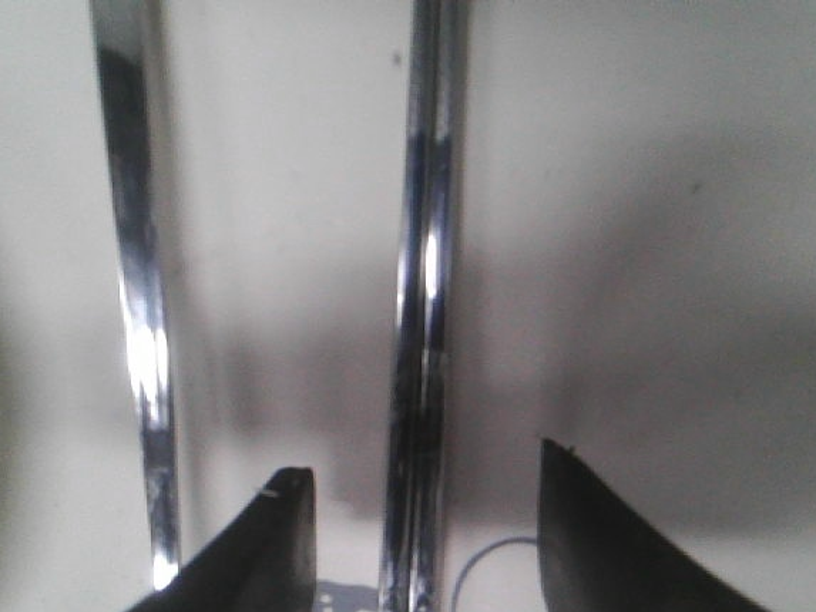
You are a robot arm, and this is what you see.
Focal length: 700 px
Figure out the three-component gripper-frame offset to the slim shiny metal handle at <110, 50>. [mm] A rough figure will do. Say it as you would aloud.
left fifty-three millimetres; up seventy-two millimetres; forward twenty-six millimetres
